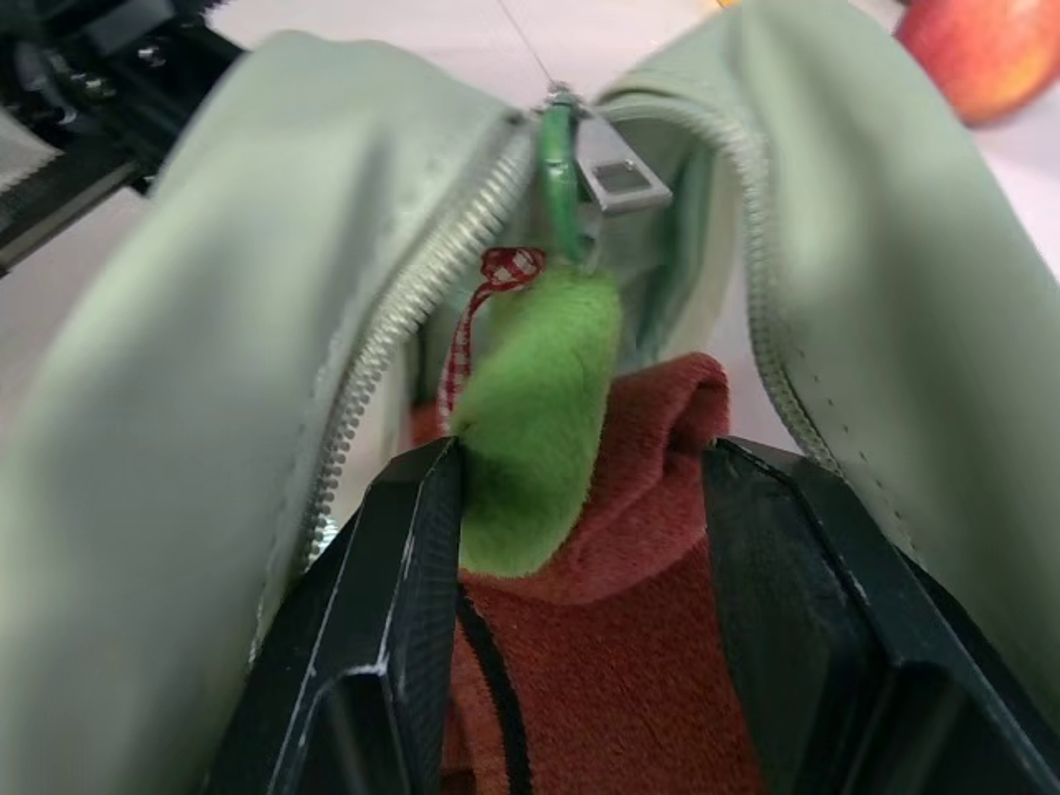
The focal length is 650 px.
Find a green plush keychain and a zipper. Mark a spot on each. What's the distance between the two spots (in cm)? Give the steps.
Green plush keychain: at (527, 418), depth ≈ 9.5 cm
Zipper: at (716, 128), depth ≈ 9.5 cm
Offset across the image ≈ 5.1 cm
Depth offset = 9.5 - 9.5 = 0.0 cm
Distance = √(offset across the image² + depth offset²) = √(5.1² + 0.0²) = 5.1 cm
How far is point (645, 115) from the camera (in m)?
0.100
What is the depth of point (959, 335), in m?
0.074
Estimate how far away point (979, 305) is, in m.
0.073
